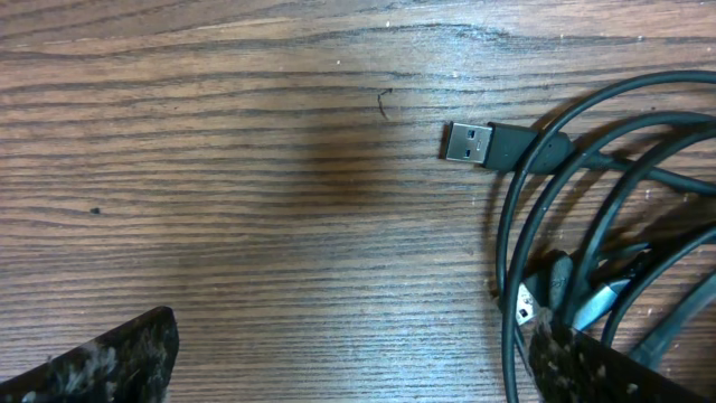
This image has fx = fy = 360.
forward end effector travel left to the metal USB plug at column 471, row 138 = 0.04 meters
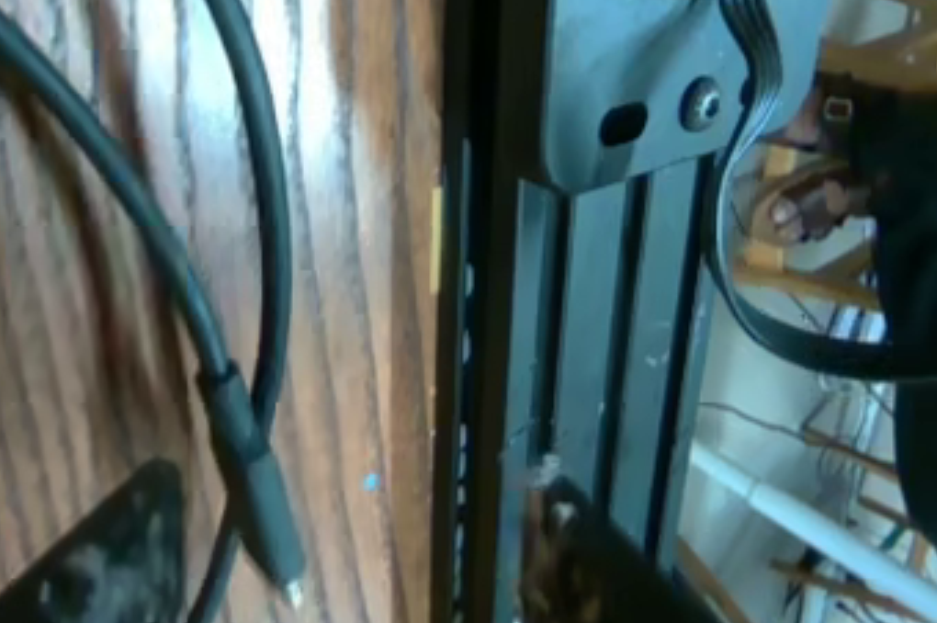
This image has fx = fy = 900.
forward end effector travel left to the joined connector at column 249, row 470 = 0.03 meters
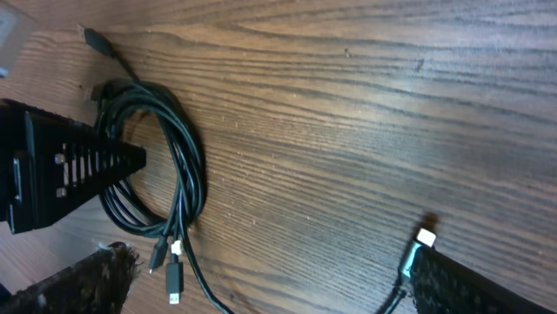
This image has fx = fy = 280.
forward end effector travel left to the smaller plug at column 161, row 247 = 0.11 meters
